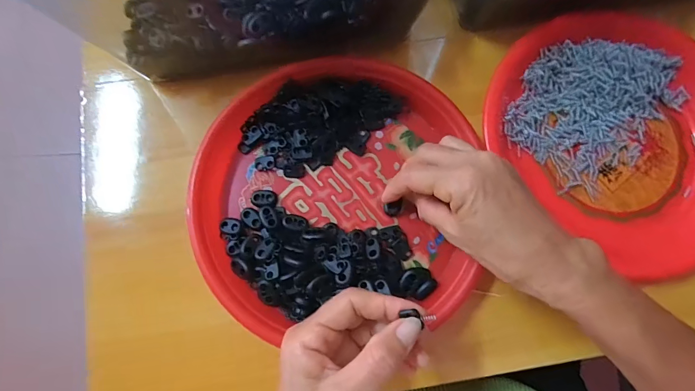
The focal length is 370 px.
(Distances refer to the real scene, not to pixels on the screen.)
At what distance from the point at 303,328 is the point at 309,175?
14.2 cm

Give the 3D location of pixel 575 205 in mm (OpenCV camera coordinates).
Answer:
(198, 9, 321)

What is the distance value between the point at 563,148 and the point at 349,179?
0.631ft

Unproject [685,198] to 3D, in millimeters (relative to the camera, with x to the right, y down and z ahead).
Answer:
(297, 3, 326)

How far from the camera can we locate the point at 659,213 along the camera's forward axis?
1.064ft

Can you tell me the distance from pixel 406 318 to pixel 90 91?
35.1cm

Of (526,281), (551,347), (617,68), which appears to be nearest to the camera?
(526,281)

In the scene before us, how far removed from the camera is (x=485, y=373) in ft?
0.971

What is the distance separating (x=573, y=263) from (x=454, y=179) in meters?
0.087

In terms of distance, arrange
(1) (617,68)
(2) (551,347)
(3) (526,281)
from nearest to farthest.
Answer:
(3) (526,281) → (2) (551,347) → (1) (617,68)

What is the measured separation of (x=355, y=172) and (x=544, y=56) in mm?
200

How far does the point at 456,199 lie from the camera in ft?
0.788

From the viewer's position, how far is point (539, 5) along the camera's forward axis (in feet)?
1.032

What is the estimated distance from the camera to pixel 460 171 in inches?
9.40

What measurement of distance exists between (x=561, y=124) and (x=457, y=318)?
0.195 meters

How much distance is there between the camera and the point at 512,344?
0.972ft

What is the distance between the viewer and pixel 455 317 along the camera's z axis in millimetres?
313

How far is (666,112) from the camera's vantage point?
0.341 metres

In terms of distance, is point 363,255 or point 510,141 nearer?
point 363,255

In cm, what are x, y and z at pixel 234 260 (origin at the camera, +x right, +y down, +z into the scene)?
(-9.3, 5.3, 30.3)

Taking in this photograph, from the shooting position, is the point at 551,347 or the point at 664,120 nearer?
the point at 551,347

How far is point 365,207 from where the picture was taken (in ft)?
1.048
